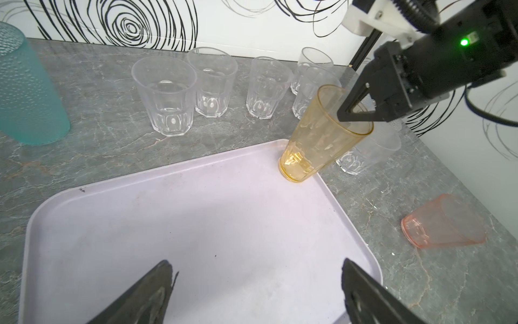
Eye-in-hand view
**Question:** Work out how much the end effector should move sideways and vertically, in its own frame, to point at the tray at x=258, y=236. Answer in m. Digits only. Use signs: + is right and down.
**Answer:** (0.003, 0.113)

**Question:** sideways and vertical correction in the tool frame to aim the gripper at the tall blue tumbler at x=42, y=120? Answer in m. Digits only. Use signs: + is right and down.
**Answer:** (-0.269, -0.032)

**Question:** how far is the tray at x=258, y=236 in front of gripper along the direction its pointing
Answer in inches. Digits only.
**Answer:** 4.9

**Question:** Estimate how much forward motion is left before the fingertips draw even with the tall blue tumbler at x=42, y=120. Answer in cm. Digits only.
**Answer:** 17.0

